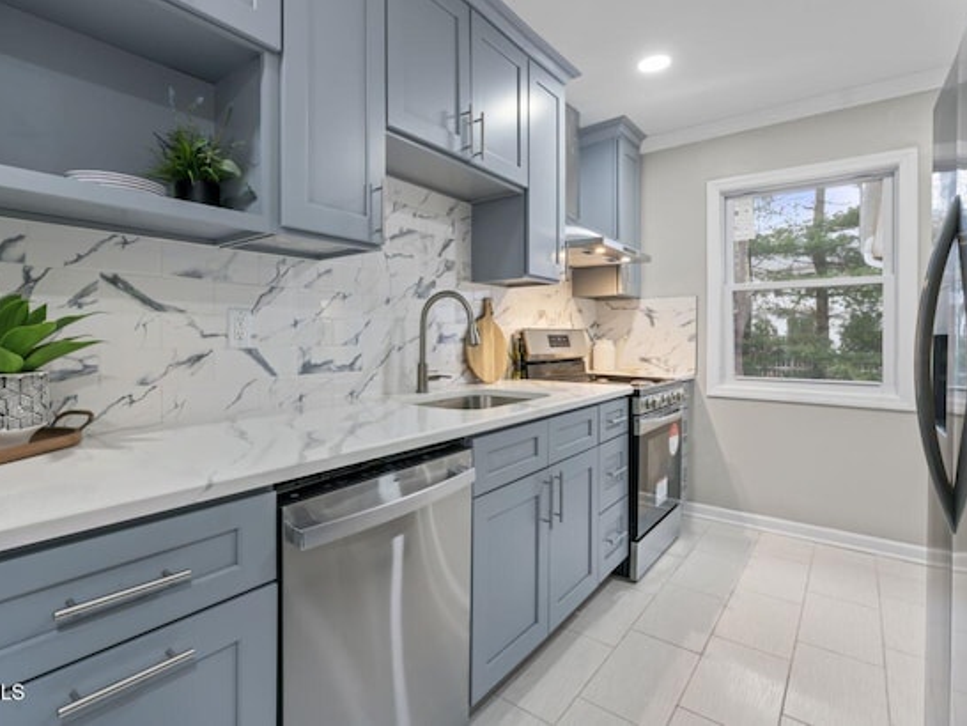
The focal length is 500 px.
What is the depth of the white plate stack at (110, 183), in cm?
110.0
